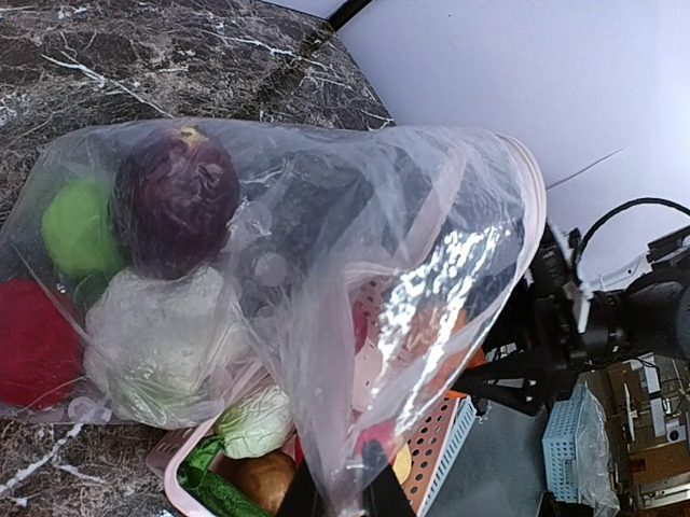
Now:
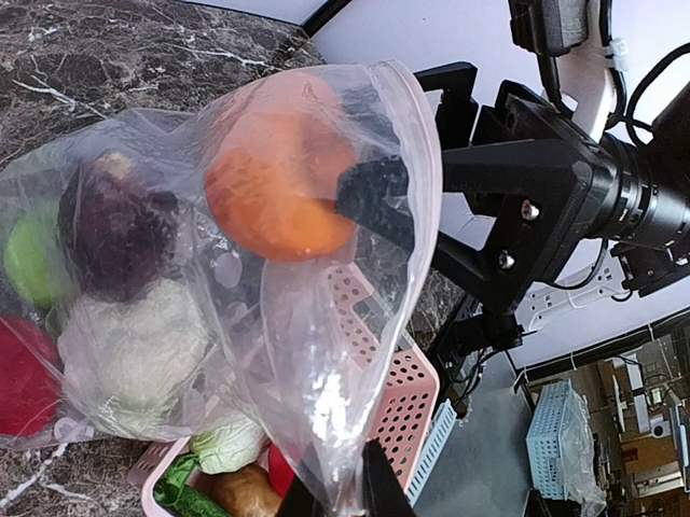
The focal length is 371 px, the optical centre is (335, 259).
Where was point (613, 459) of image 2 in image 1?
[622, 468]
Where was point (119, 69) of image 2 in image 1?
[149, 50]
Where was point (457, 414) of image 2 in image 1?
[477, 411]
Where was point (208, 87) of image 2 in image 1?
[237, 73]
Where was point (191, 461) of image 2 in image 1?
[216, 444]
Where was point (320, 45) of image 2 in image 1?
[346, 39]
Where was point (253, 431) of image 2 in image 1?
[281, 415]
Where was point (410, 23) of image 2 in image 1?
[435, 19]
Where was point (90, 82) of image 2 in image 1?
[119, 60]
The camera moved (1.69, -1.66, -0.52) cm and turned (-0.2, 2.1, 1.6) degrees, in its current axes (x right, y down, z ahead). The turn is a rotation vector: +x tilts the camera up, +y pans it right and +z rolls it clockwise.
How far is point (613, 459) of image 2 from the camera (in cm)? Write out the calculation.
Same point in image 1: (622, 468)
Lens distortion: too large to triangulate
Depth by eye ~ 293.0 cm
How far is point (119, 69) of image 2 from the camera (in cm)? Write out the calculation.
Same point in image 1: (149, 50)
Lens distortion: too large to triangulate
Depth by eye ~ 34.6 cm
